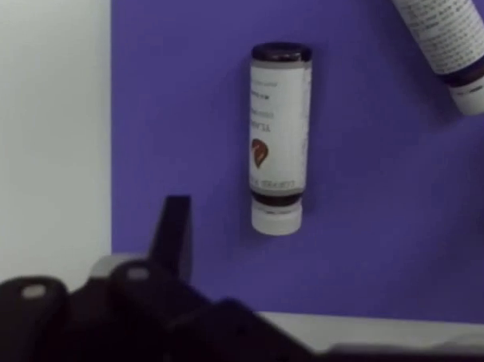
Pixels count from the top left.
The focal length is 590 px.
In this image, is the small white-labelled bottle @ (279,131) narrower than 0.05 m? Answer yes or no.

yes

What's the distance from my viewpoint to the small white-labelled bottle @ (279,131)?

approx. 0.235 m

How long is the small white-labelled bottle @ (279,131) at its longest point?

approx. 0.085 m

